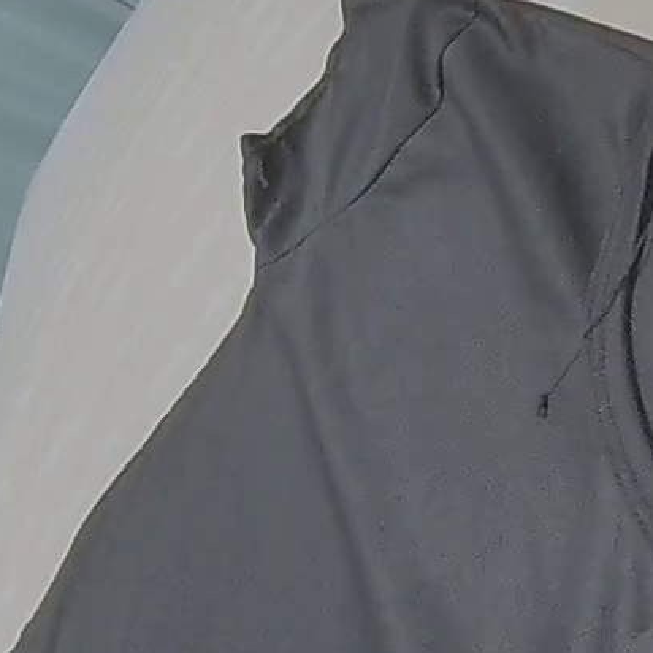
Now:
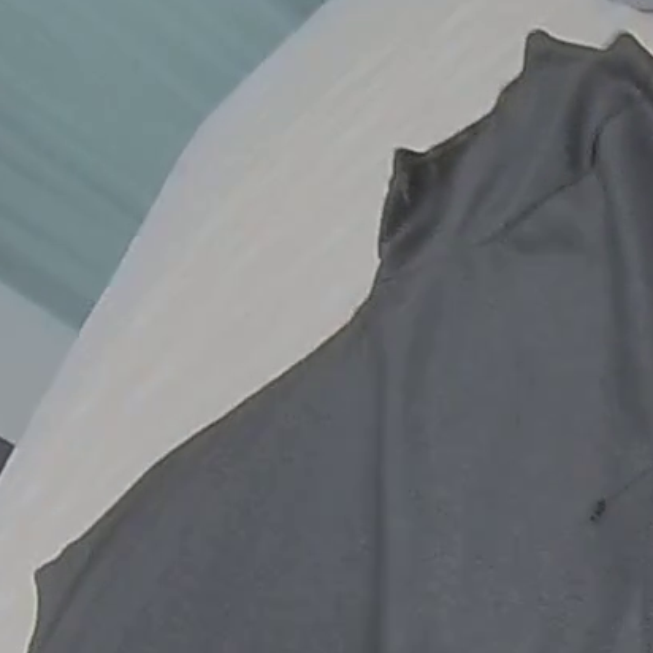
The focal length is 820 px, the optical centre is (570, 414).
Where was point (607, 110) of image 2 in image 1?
[444, 38]
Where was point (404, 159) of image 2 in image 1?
[252, 145]
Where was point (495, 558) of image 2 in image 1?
[456, 481]
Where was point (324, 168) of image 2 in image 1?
[169, 183]
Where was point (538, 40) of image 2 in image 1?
out of view
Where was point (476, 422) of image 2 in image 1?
[399, 364]
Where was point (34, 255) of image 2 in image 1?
out of view
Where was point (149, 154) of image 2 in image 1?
out of view
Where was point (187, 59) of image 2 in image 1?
out of view
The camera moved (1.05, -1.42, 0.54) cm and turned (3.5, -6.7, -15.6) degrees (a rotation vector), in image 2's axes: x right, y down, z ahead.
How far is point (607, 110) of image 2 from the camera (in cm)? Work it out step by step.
Same point in image 1: (444, 38)
Lens distortion: too large to triangulate
Depth by eye ≈ 31.7 cm
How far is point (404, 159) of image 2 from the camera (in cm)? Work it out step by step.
Same point in image 1: (252, 145)
Lens distortion: too large to triangulate
Depth by eye ≈ 42.8 cm
